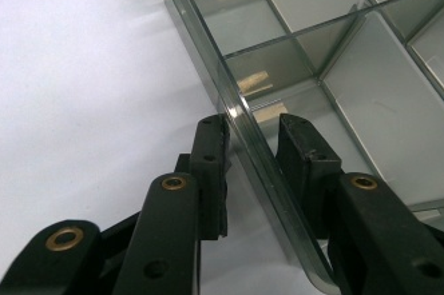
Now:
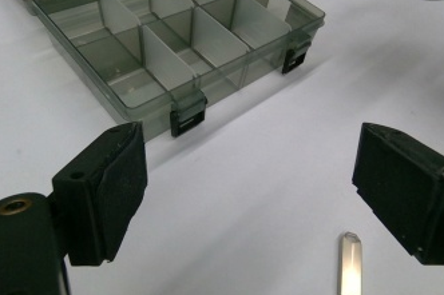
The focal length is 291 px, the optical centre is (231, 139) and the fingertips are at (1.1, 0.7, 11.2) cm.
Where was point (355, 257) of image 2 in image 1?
out of view
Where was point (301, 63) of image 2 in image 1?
out of view
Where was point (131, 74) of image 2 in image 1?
[292, 90]
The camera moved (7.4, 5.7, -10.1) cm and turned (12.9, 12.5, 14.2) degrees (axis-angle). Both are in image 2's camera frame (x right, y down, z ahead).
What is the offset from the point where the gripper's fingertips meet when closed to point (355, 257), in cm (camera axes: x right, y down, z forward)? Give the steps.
Same point in image 1: out of view, so can't triangulate
Depth ≈ 17.3 cm
Right of the camera ≈ 7.5 cm
Down from the camera ≈ 7.1 cm
From the fingertips = (right, down, depth) - fingertips = (7.5, 7.1, 17.3) - (1.1, 0.7, 11.2) = (6.4, 6.4, 6.1) cm
Between the fingers? no
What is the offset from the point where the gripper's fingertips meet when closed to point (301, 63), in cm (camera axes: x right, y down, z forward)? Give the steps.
Same point in image 1: out of view, so can't triangulate
Depth ≈ 26.4 cm
Right of the camera = (x - centre x) * depth / focal length = (301 - 231) * 26.4 / 291 = 6.4 cm
Down from the camera = (y - centre y) * depth / focal length = (63 - 139) * 26.4 / 291 = -6.9 cm
From the fingertips = (right, down, depth) - fingertips = (6.4, -6.9, 26.4) - (1.1, 0.7, 11.2) = (5.3, -7.6, 15.2) cm
Between the fingers? no
